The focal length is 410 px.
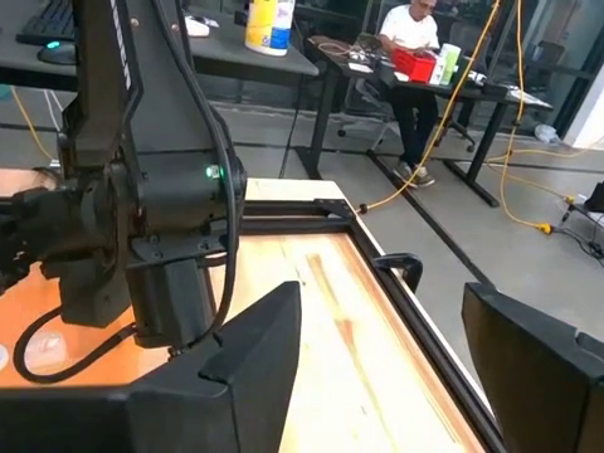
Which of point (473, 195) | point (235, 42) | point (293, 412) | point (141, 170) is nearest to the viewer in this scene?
point (141, 170)

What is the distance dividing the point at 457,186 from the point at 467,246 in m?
0.867

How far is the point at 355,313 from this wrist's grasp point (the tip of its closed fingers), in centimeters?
43.4

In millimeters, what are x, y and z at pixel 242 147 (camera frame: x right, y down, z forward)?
(-409, -551, 2897)

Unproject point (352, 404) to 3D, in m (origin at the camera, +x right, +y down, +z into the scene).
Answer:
(0.054, 0.185, 0.416)

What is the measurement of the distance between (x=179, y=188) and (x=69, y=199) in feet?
0.407

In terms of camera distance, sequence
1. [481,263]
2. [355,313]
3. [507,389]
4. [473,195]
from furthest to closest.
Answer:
1. [473,195]
2. [481,263]
3. [355,313]
4. [507,389]

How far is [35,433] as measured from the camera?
3.8cm

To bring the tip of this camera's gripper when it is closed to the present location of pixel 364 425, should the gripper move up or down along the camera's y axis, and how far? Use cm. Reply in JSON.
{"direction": "down", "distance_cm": 18.1}

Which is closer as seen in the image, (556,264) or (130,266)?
(130,266)

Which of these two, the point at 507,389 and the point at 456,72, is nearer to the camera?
the point at 507,389

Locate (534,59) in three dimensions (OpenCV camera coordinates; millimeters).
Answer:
(2623, -1892, 4278)

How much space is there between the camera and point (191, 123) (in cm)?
25.1

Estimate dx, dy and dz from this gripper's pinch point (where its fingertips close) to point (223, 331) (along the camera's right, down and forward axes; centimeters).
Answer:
(-3.8, 0.1, -3.0)

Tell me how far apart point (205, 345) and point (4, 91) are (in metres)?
3.651

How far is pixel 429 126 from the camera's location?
2838 mm

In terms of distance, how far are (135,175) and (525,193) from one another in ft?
11.828

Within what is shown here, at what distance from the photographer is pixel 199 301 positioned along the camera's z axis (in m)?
0.285

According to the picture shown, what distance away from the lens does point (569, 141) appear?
4739 mm

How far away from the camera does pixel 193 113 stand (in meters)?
0.252

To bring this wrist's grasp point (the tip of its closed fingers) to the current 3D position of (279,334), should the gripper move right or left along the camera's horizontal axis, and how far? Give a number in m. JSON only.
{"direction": "left", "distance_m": 0.027}

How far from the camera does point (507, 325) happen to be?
76 millimetres

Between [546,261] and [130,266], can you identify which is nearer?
[130,266]

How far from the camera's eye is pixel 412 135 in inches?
113.58

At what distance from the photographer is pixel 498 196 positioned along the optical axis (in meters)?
3.052

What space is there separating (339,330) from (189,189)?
0.318m

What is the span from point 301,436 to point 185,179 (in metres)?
0.272
